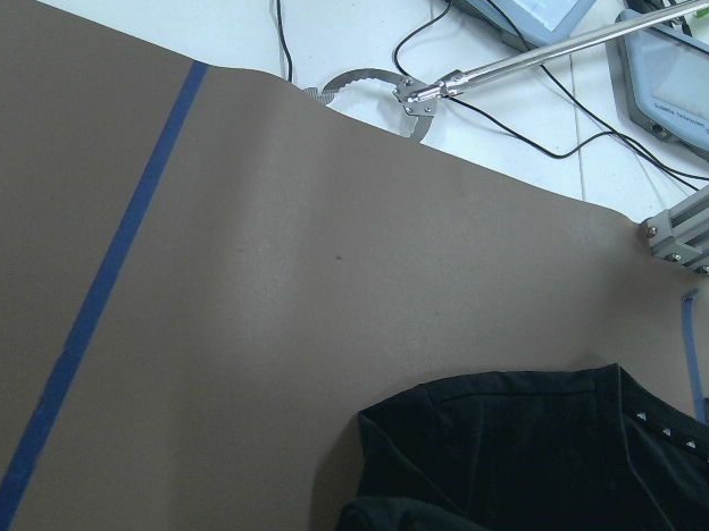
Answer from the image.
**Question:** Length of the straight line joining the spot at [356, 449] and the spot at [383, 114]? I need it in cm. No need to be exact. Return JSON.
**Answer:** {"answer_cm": 37}

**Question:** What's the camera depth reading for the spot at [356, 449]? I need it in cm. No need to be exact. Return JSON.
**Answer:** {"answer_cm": 28}

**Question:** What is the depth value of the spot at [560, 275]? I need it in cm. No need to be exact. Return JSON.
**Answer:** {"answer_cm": 38}

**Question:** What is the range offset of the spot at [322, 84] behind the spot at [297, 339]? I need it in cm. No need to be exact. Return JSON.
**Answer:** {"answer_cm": 24}

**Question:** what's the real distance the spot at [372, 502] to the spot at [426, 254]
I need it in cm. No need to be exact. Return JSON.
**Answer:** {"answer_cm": 17}

